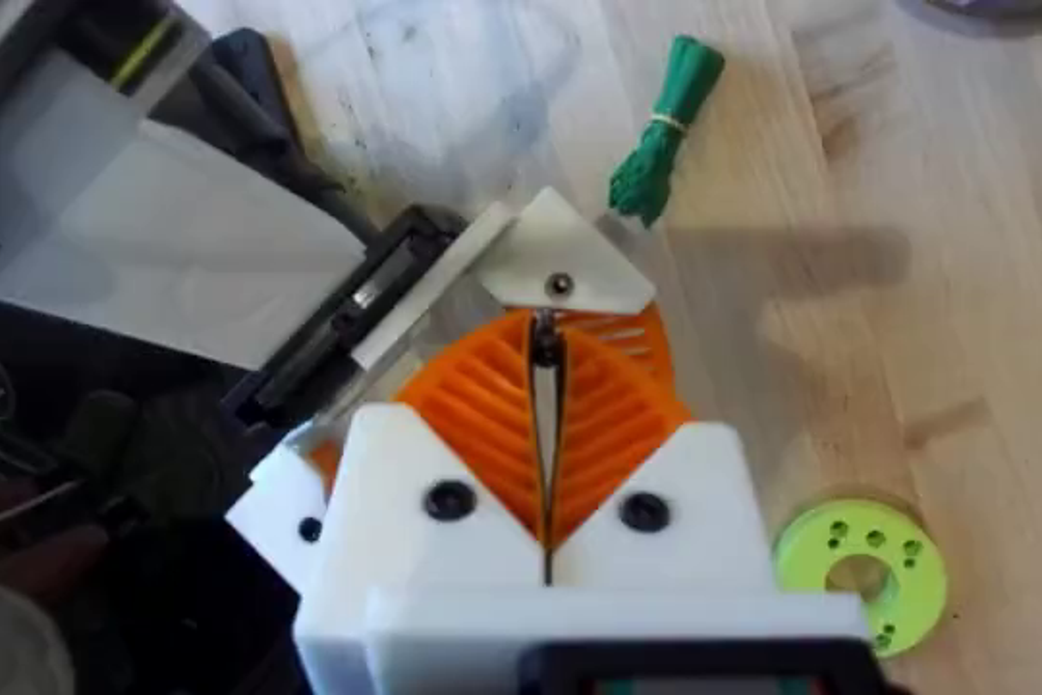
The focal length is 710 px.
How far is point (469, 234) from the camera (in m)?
0.227
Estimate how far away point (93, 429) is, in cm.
135.1
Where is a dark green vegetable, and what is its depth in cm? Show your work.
Position in the image: (662, 126)
Edge pixels: (627, 217), (703, 43)
Size in pixels = √((703 - 627)² + (217 - 43)²) = 190 px
Physical size ≈ 9.6 cm
Distance from the camera = focal length · physical size / size in pixels = 710 · 9.6 / 190 = 35.9 cm
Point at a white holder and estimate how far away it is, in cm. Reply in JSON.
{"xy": [550, 271], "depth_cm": 23.8}
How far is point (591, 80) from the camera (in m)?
0.401
